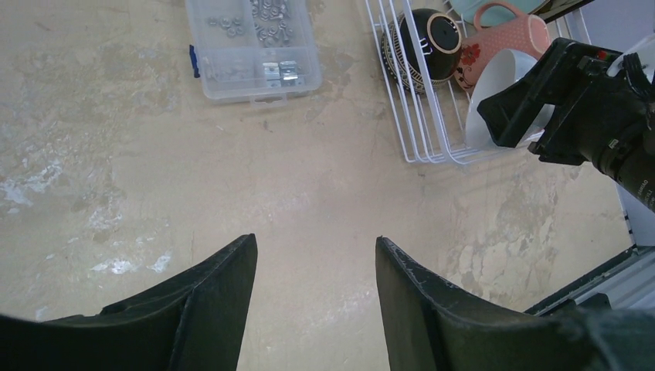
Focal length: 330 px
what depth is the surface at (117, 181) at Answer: 34.3 centimetres.
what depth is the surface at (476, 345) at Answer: 4.8 centimetres.
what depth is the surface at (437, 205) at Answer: 48.4 centimetres.
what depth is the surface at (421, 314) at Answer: 7.4 centimetres.
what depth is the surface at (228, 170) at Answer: 38.4 centimetres.
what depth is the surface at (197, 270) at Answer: 10.1 centimetres.
